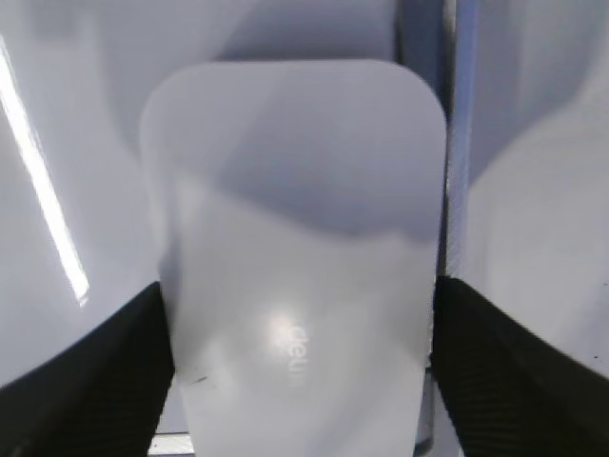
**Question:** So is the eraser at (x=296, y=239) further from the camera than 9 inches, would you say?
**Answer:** nope

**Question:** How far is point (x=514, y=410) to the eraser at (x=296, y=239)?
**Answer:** about 2.0 inches

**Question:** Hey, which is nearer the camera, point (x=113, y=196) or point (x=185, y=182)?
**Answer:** point (x=185, y=182)

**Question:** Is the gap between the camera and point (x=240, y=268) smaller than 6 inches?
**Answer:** yep

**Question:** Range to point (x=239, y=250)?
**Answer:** about 4.0 inches

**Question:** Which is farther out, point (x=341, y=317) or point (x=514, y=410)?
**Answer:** point (x=341, y=317)

